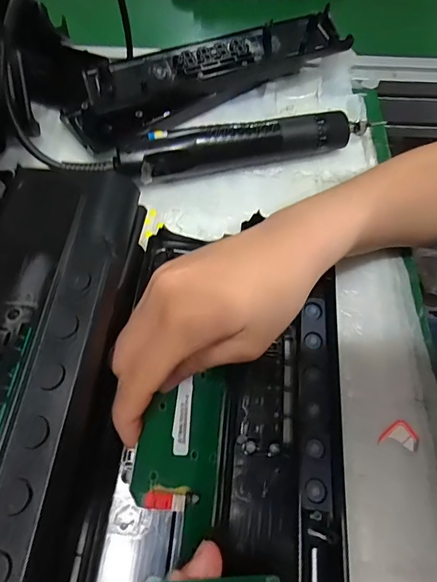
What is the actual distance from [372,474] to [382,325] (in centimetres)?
9.6

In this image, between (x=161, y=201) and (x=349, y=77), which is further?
(x=349, y=77)

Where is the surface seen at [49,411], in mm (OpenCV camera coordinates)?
(-68, 48, 176)

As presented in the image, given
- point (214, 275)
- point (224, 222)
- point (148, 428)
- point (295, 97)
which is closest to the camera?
point (214, 275)

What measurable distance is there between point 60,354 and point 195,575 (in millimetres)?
103

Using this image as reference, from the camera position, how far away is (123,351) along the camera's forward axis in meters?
0.217

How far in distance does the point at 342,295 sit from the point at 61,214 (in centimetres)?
19.9

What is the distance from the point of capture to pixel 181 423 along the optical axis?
9.63 inches

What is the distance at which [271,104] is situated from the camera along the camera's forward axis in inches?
15.07

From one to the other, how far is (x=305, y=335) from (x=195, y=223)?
0.120 meters

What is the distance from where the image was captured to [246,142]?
1.088 ft

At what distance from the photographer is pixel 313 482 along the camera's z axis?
0.254 metres

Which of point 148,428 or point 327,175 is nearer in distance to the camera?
point 148,428

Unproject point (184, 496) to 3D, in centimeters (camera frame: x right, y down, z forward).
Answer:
(-1.7, 10.5, 23.0)

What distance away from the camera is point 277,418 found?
271mm

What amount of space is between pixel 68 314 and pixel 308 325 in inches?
6.45

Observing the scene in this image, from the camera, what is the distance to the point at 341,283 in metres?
0.308

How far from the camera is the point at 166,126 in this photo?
368 millimetres

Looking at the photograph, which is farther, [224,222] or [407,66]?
[407,66]

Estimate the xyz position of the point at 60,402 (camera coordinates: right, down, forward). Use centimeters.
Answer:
(-6.5, 4.5, 17.8)

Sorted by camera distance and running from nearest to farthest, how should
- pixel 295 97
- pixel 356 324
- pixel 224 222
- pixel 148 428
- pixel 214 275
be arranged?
pixel 214 275, pixel 148 428, pixel 356 324, pixel 224 222, pixel 295 97

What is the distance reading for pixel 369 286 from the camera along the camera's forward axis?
0.311 m

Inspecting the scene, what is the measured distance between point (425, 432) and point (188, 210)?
0.225 meters
